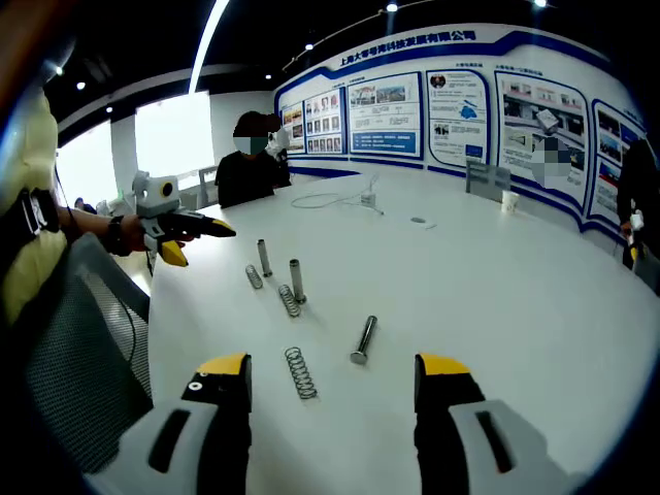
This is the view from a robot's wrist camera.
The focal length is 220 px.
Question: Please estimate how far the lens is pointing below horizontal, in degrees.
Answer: 27

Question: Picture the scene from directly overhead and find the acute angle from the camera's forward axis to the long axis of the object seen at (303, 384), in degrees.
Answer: 19

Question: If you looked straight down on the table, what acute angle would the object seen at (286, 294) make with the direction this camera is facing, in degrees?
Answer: 27

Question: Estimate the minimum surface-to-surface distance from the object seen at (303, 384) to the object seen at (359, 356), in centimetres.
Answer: 4.0

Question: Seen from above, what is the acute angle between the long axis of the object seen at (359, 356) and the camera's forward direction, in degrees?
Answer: 28

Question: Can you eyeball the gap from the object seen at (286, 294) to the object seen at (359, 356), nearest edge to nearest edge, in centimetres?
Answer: 8.1

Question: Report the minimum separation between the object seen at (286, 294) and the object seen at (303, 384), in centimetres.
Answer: 4.9

